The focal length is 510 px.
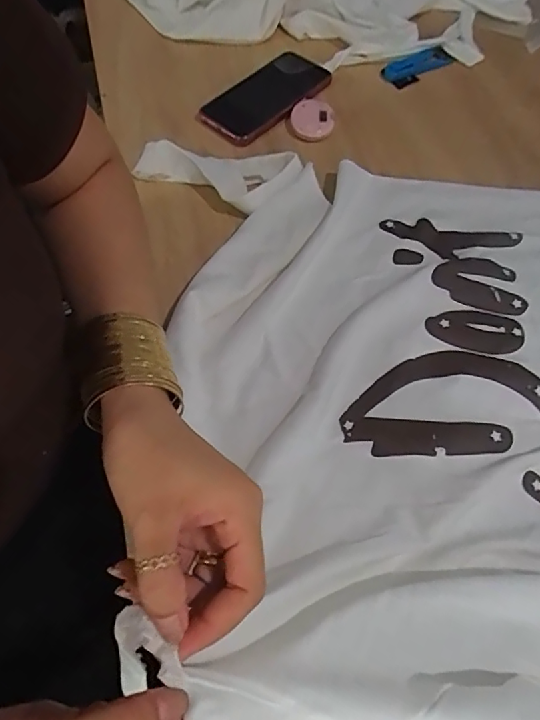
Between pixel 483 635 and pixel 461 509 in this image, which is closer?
pixel 483 635

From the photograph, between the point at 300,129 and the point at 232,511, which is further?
the point at 300,129

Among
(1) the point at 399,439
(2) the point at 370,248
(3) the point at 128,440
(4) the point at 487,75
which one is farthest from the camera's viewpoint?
(4) the point at 487,75

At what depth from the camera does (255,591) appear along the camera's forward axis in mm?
230

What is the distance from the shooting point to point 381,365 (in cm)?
44.1

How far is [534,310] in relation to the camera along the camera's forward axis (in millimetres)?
471

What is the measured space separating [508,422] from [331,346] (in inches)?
6.28

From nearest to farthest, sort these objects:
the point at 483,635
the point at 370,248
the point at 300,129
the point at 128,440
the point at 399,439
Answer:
the point at 128,440
the point at 483,635
the point at 399,439
the point at 370,248
the point at 300,129

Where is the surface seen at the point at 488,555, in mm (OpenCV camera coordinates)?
(155, 139, 359)

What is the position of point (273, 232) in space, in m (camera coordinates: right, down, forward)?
(0.003, -0.128, 0.505)

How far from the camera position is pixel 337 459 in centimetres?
40.4

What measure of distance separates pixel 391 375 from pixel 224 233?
23.1 centimetres

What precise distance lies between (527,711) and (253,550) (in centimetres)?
16.3

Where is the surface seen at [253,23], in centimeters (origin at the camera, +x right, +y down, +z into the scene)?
(-2.2, -44.6, 67.0)

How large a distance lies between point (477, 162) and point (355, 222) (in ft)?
0.611

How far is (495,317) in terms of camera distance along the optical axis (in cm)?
46.6

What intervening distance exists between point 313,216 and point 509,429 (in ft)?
0.886

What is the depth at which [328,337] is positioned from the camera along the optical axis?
46.0 centimetres

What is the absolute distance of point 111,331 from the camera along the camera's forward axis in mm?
290

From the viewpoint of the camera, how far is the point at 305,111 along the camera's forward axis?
591mm

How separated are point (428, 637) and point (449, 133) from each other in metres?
0.544

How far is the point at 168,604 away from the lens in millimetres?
213

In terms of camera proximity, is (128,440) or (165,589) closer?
(165,589)
